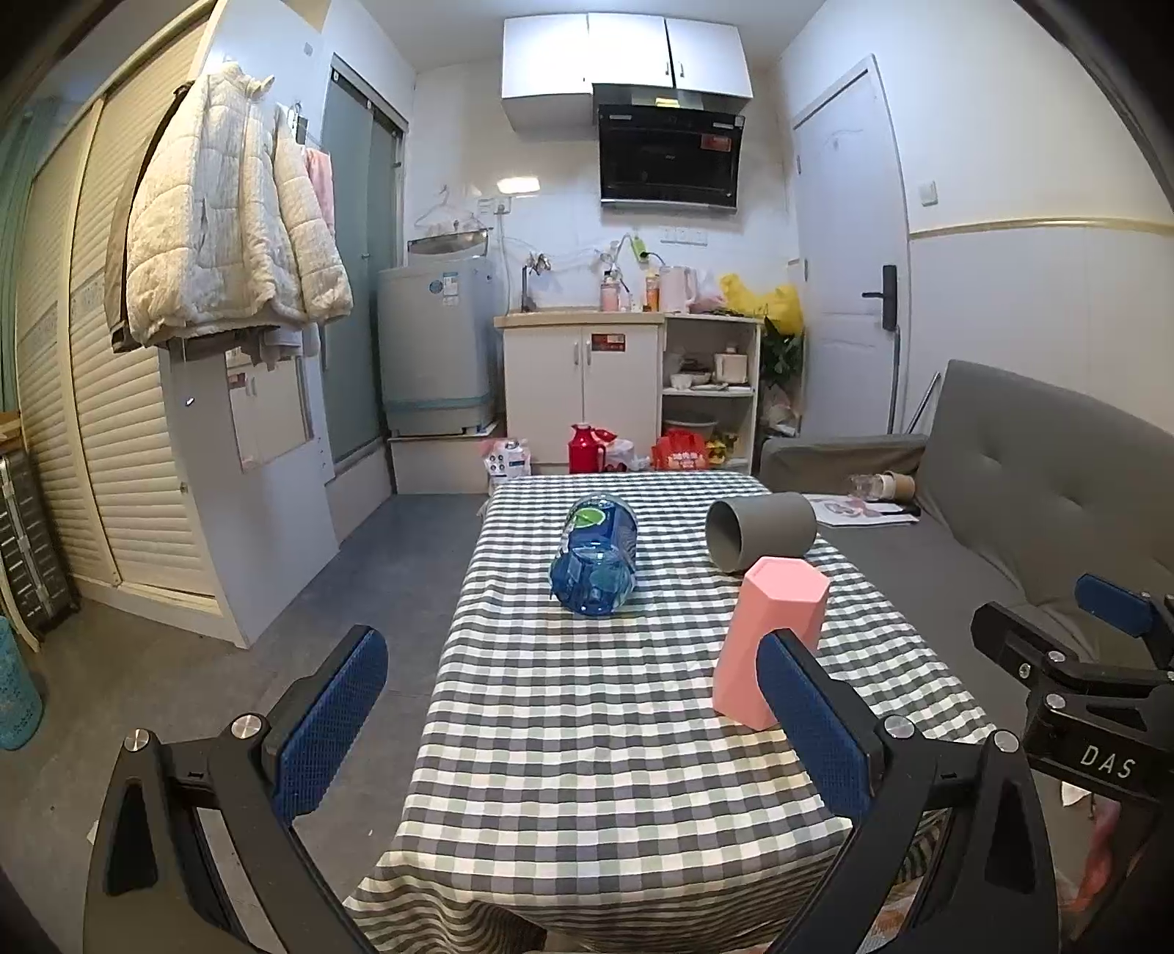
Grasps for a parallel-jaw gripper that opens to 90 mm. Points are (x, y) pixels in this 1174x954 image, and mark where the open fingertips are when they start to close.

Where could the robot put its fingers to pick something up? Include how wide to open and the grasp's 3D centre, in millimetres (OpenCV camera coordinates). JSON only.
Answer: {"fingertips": [[553, 547], [646, 552]], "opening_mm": 81, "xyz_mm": [25, 42, 394]}

